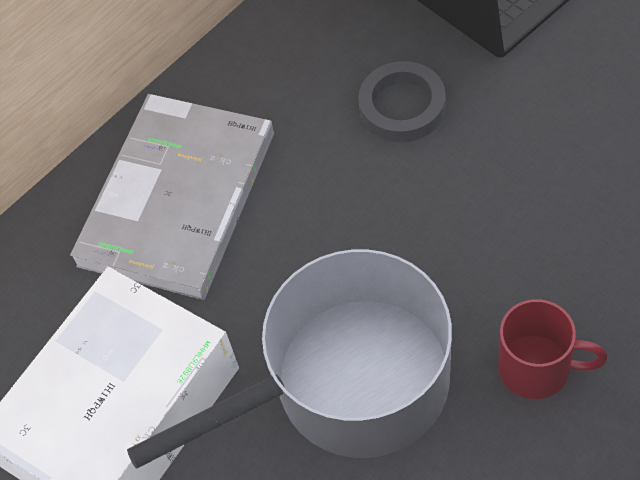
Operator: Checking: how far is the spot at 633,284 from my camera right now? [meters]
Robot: roughly 1.45 meters
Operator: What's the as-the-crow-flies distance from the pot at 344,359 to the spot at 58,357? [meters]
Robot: roughly 0.32 meters
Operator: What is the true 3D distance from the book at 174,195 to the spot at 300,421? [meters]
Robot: roughly 0.35 meters
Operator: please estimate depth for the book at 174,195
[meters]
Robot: roughly 1.54 meters
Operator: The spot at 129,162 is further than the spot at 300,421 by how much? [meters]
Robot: roughly 0.22 meters
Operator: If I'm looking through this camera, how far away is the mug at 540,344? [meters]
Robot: roughly 1.42 meters
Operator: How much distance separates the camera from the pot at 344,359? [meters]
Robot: roughly 1.43 meters
